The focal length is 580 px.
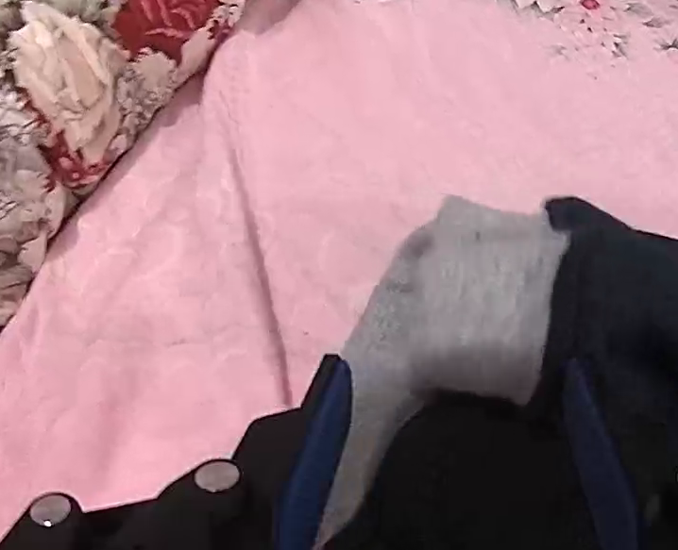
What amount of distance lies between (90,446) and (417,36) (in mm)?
299

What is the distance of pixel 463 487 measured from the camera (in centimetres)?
15.5

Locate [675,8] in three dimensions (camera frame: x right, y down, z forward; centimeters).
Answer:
(26.6, -21.6, 37.5)

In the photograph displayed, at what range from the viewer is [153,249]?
0.239m

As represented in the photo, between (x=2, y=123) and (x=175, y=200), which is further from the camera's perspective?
(x=175, y=200)

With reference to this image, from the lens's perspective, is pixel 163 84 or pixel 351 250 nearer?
pixel 351 250

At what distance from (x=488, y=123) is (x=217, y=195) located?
0.481 ft

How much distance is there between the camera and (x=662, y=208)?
254 millimetres

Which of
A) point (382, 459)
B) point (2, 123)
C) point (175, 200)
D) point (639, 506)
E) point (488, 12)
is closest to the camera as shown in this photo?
point (639, 506)

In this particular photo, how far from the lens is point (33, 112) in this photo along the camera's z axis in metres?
0.210

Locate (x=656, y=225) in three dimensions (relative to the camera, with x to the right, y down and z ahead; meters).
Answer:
(0.151, -0.022, 0.247)

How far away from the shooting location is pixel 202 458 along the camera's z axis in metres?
0.184

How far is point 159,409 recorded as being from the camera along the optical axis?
0.195m

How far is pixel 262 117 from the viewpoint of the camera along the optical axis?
29.8 centimetres

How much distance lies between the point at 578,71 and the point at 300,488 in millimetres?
323

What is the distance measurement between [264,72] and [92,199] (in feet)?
0.410

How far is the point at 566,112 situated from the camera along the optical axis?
0.299m

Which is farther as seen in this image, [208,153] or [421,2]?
[421,2]

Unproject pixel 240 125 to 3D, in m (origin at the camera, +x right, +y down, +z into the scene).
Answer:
(-0.053, -0.076, 0.293)

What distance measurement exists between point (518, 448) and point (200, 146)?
0.674 ft

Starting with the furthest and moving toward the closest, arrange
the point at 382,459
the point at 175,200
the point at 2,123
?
the point at 175,200 > the point at 2,123 > the point at 382,459

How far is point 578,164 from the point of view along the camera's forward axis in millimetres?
273

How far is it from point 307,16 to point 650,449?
0.354m
